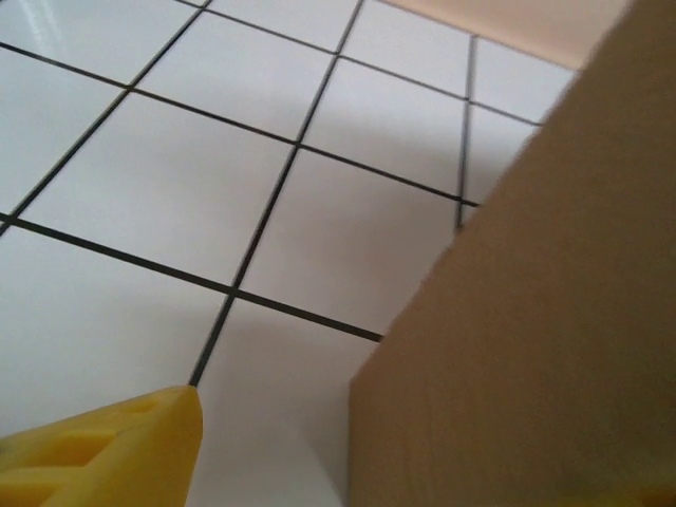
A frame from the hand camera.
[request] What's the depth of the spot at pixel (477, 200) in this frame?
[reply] 24.7 cm or so.
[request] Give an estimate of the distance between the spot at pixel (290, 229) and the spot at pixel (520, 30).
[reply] Roughly 31.6 cm in a straight line.
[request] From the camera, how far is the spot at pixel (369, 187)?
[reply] 23.3 cm, roughly.
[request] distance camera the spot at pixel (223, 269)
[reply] Its depth is about 18.6 cm.
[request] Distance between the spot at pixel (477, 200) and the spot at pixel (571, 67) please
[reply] Around 21.7 cm.
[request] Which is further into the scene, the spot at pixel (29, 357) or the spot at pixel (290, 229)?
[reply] the spot at pixel (290, 229)
